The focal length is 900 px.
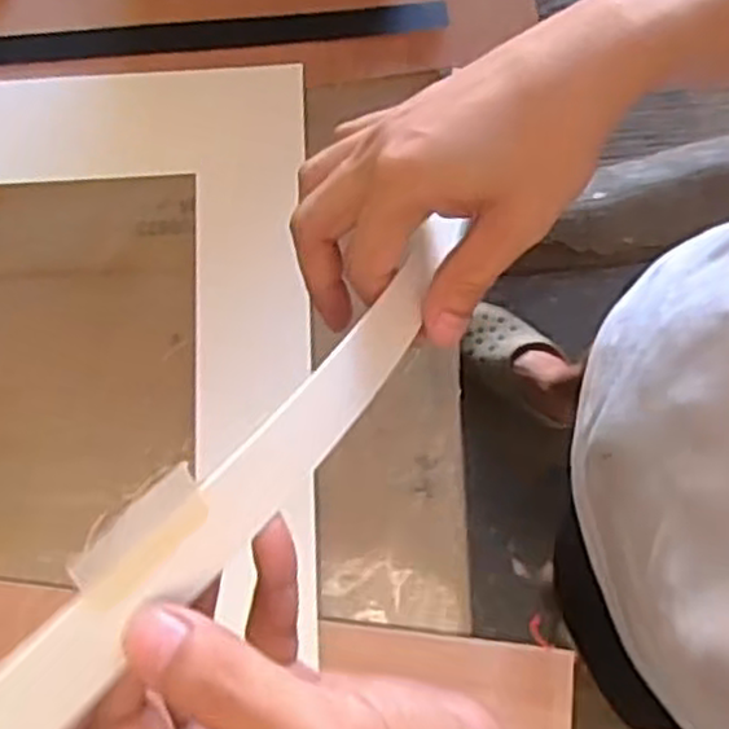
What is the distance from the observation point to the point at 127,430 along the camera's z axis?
0.644 meters

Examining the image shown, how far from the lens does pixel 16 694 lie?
0.232 meters

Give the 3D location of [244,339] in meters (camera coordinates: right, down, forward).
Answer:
(-0.087, -0.020, 0.654)

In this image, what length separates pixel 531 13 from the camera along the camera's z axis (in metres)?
0.627

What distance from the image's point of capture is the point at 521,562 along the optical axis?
1.353 metres

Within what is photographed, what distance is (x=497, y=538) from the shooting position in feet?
4.456

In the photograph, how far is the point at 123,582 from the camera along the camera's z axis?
24.8 centimetres

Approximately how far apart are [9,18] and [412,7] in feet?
1.017

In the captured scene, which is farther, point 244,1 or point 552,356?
point 552,356

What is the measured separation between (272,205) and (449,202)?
0.362 m

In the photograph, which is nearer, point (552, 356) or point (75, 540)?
point (75, 540)

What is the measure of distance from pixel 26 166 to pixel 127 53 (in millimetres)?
111

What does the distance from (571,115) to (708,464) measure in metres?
0.215

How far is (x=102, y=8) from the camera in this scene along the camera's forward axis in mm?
651

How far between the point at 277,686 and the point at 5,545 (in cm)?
44.9

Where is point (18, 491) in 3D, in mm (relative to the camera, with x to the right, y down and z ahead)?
(-236, 83, 639)

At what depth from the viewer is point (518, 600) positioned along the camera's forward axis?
1.346 metres

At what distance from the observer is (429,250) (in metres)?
0.361

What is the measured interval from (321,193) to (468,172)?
6.4 cm

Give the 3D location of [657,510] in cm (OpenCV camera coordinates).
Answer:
(15.8, 7.6, 50.2)
